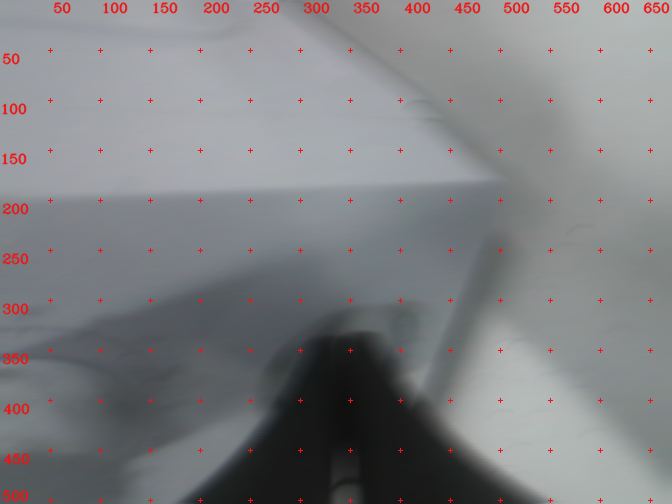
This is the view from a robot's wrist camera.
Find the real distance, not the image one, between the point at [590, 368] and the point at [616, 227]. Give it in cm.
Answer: 3.1
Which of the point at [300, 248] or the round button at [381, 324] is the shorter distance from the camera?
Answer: point at [300, 248]
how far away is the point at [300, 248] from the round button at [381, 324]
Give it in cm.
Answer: 3.3
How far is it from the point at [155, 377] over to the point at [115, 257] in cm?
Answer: 2.7
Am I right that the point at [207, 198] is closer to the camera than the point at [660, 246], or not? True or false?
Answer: true
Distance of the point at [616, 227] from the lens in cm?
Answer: 13.9
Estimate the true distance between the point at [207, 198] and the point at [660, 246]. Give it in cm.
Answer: 8.6
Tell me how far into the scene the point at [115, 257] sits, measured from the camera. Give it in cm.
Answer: 10.4
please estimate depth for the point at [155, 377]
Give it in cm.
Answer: 11.9
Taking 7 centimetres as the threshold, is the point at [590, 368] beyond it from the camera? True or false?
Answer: true
